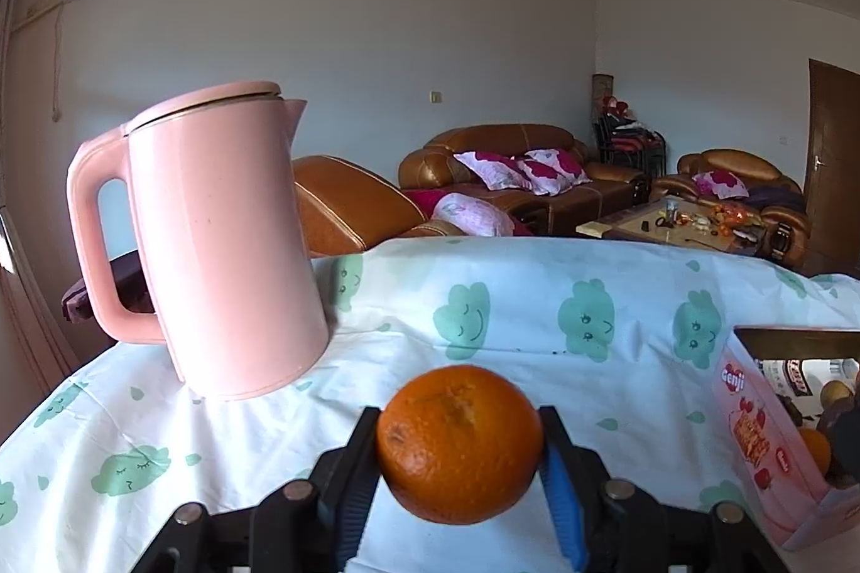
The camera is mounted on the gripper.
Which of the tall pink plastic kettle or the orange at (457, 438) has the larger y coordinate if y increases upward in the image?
the tall pink plastic kettle

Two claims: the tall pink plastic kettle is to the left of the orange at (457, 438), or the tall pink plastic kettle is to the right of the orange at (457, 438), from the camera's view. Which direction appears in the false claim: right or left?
right

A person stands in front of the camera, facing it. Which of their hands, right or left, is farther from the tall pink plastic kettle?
left

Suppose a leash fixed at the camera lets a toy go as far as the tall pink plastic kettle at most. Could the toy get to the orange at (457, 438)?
yes

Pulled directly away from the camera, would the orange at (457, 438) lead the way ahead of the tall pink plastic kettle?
no

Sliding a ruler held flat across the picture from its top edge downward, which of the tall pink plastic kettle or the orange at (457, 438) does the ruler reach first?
the tall pink plastic kettle

